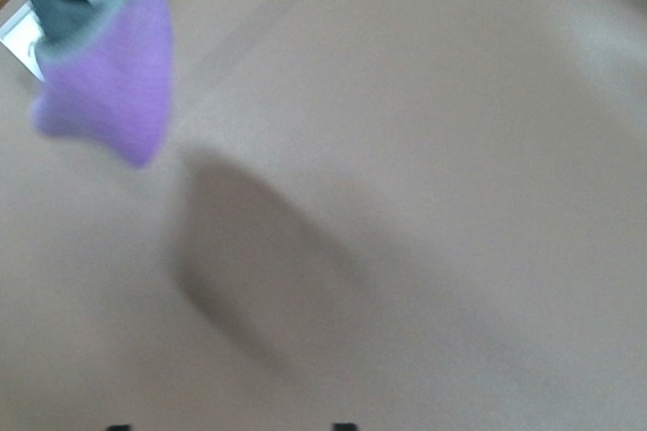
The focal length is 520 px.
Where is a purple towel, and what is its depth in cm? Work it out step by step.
Location: (102, 51)
Edge pixels: (35, 53), (172, 49)
Size in the image = sqrt((172 - 35)^2 + (53 - 49)^2) = 137 px
True size ≈ 8.8 cm
Distance from the camera = focal length * true size / size in the image = 520 * 8.8 / 137 = 33.4 cm
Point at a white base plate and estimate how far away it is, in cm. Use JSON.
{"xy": [20, 31], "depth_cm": 58.5}
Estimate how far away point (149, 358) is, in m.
0.477
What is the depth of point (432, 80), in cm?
48.7
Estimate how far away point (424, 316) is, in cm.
44.1
